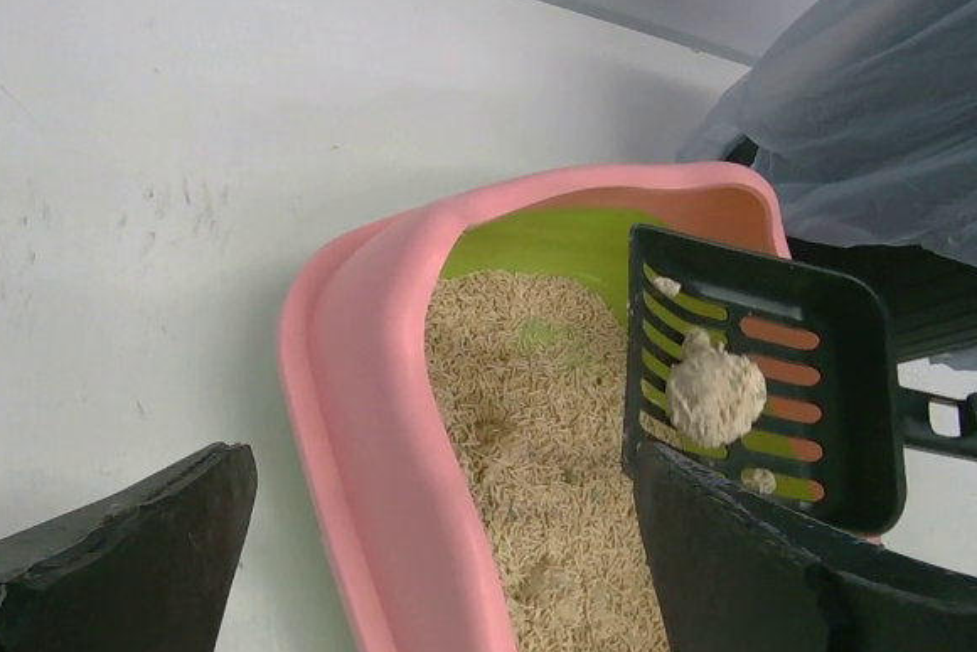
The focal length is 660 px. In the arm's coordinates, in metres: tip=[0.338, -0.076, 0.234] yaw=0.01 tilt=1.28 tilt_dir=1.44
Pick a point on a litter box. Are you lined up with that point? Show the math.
Litter box: pixel (401, 529)
Going straight down, the gripper lands at: (271, 552)
Offset right in the picture ~ 0.027 m
Offset up in the picture ~ -0.002 m
Picture right, in the arm's axes = (cos(yaw), sin(yaw)) = (cos(0.01), sin(0.01)) = (1.000, 0.010)
Picture up, in the arm's axes = (-sin(yaw), cos(yaw)) = (-0.010, 1.000)
Move = offset right * picture right + offset up * picture up = 0.027 * (1.000, 0.010) + (-0.002) * (-0.010, 1.000) = (0.027, -0.002) m
Target = tip + move = (0.338, -0.076) + (0.027, -0.002) = (0.365, -0.078) m
Distance to move = sqrt(0.027**2 + (-0.002)**2) = 0.027 m
Lined up (within 0.02 m)? 0.027 >= 0.02, so no
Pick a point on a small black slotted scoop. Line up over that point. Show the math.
Small black slotted scoop: pixel (836, 422)
Going straight down, the gripper lands at: (271, 552)
Offset right in the picture ~ 0.178 m
Offset up in the picture ~ 0.038 m
Picture right, in the arm's axes = (cos(yaw), sin(yaw)) = (cos(0.01), sin(0.01)) = (1.000, 0.010)
Picture up, in the arm's axes = (-sin(yaw), cos(yaw)) = (-0.010, 1.000)
Move = offset right * picture right + offset up * picture up = 0.178 * (1.000, 0.010) + 0.038 * (-0.010, 1.000) = (0.178, 0.040) m
Target = tip + move = (0.338, -0.076) + (0.178, 0.040) = (0.516, -0.036) m
Distance to move = sqrt(0.178**2 + 0.040**2) = 0.182 m
Already lined up (within 0.02 m)? 0.182 >= 0.02, so no
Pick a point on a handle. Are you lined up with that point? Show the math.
Handle: pixel (918, 433)
Going straight down, the gripper lands at: (271, 552)
Offset right in the picture ~ 0.206 m
Offset up in the picture ~ 0.034 m
Picture right, in the arm's axes = (cos(yaw), sin(yaw)) = (cos(0.01), sin(0.01)) = (1.000, 0.010)
Picture up, in the arm's axes = (-sin(yaw), cos(yaw)) = (-0.010, 1.000)
Move = offset right * picture right + offset up * picture up = 0.206 * (1.000, 0.010) + 0.034 * (-0.010, 1.000) = (0.206, 0.036) m
Target = tip + move = (0.338, -0.076) + (0.206, 0.036) = (0.544, -0.040) m
Distance to move = sqrt(0.206**2 + 0.036**2) = 0.209 m
Lined up (within 0.02 m)? 0.209 >= 0.02, so no
